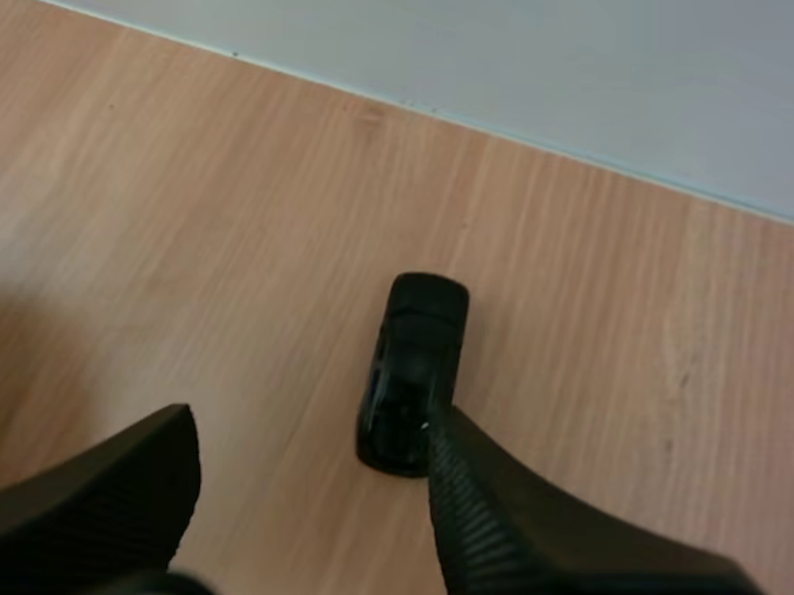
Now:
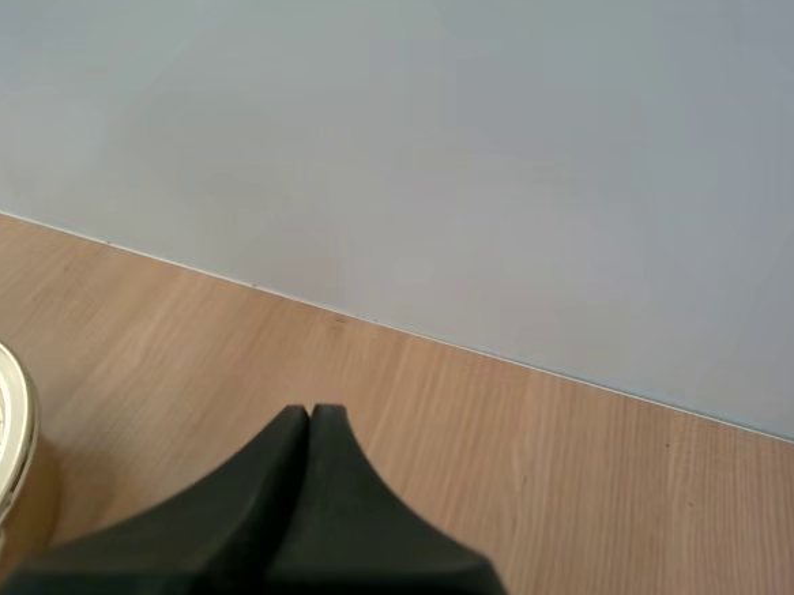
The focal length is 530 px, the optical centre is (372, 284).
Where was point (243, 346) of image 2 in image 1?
[221, 154]
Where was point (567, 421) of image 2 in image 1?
[754, 283]
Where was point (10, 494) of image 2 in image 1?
out of view
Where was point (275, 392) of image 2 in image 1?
[275, 230]
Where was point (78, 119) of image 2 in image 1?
out of view
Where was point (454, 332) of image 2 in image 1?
[571, 132]
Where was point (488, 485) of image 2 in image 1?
[625, 385]
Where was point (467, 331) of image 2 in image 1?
[598, 129]
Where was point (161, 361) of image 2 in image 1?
[93, 178]
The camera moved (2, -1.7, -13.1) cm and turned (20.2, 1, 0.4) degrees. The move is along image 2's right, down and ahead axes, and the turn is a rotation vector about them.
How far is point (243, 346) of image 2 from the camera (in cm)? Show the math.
Match in image 1: (221, 154)
Lens distortion: small
Without the rotation = (221, 154) rotated by (-20.2, -1, -0.4) degrees = (214, 345)
Shift in x = 214 - 243 = -29 px
Pixels from centre = 214 - 372 = -158 px
Depth = (focal length * move right - pixels from centre * move ahead) / shift = (530 * 2 - (-158) * (-13.1)) / (-29) = (1060 - 2069.8) / (-29) = -1009.8 / (-29) = 34.8 cm
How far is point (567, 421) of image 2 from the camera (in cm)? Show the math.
Match in image 1: (754, 283)
Lens distortion: small
Without the rotation = (754, 283) rotated by (-20.2, -1, -0.4) degrees = (764, 474)
Shift in x = 764 - 567 = 197 px
Pixels from centre = 764 - 372 = 392 px
Depth = (focal length * move right - pixels from centre * move ahead) / shift = (530 * 2 - 392 * (-13.1)) / 197 = (1060 - (-5135.2)) / 197 = 6195.2 / 197 = 31.4 cm
